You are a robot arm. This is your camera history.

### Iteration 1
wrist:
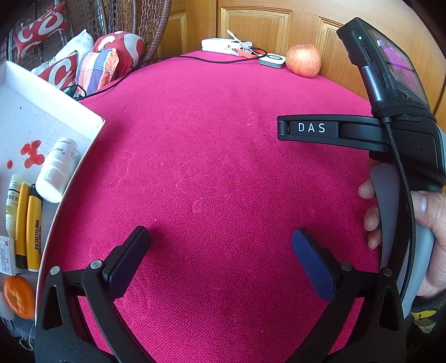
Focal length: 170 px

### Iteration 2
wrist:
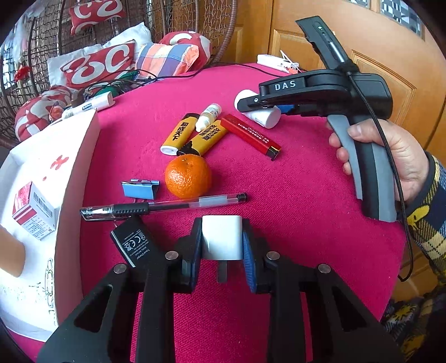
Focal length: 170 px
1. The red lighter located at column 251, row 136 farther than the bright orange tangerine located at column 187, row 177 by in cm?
5.7
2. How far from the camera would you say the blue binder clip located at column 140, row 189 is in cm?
14.2
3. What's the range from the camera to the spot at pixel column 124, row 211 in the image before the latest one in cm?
12.4
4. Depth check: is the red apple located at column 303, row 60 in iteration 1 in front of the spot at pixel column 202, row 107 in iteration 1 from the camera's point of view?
nope
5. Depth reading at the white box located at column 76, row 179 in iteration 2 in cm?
12.6
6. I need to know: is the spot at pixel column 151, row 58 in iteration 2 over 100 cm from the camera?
nope
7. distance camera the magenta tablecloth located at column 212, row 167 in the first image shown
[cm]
15.1
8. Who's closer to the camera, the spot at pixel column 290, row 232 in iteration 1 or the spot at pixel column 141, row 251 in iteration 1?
spot at pixel column 141, row 251 in iteration 1
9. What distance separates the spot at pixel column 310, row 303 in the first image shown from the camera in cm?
8.4
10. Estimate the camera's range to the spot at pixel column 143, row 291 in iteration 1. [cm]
9.0
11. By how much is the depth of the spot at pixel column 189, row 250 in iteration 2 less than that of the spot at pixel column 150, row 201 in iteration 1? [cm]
4.4
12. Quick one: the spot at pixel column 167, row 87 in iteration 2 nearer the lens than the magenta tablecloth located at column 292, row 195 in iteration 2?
nope
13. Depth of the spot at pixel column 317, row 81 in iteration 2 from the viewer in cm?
10.2
